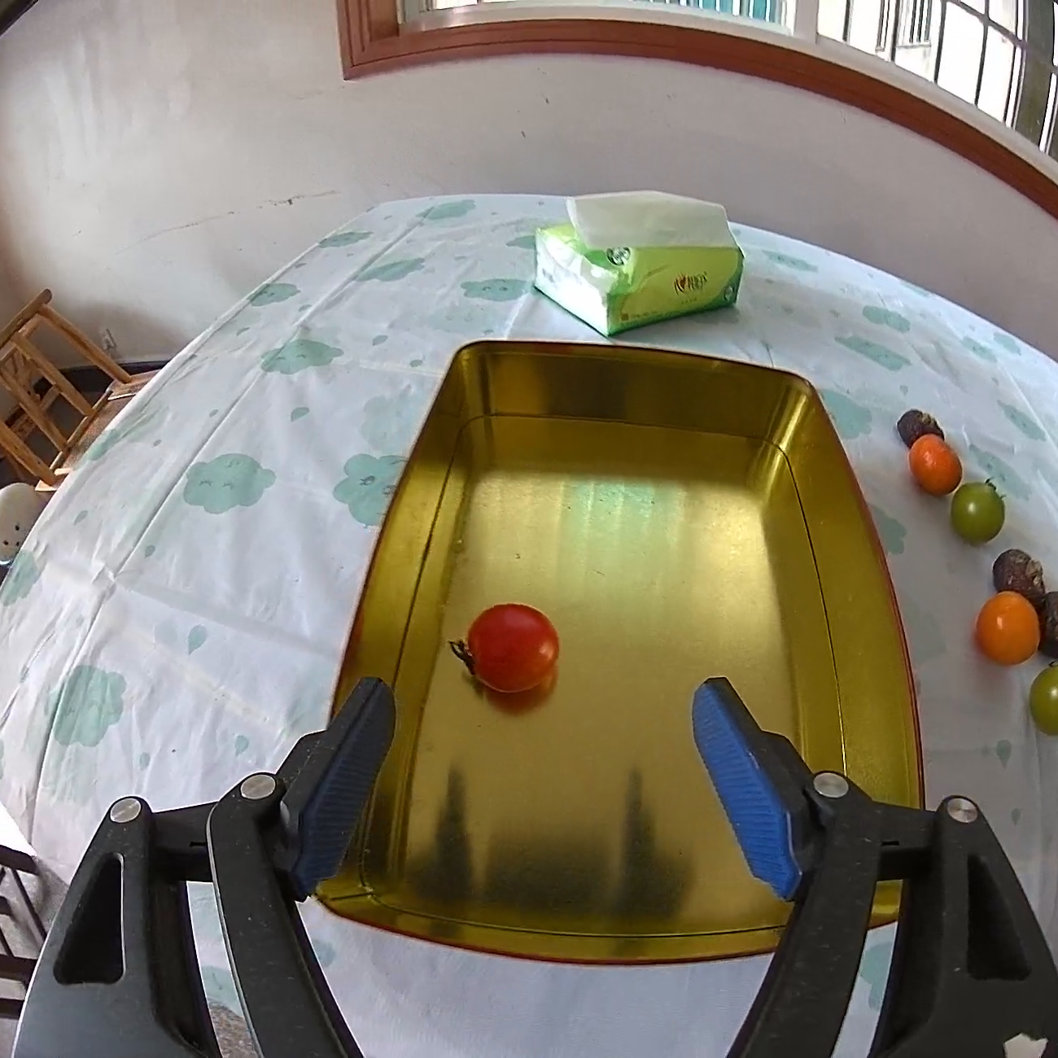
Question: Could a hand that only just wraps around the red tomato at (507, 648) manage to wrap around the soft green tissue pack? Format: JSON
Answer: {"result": "no"}

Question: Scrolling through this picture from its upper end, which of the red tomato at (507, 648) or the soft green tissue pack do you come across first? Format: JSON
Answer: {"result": "the soft green tissue pack"}

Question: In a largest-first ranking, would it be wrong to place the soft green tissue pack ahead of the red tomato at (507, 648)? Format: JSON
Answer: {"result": "no"}

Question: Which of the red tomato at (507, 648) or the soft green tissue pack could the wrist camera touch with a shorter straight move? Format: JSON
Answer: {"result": "the red tomato"}

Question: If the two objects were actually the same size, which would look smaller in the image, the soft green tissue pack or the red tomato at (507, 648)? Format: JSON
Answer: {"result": "the soft green tissue pack"}

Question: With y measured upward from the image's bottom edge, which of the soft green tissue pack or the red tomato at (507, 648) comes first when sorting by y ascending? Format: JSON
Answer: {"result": "the red tomato"}

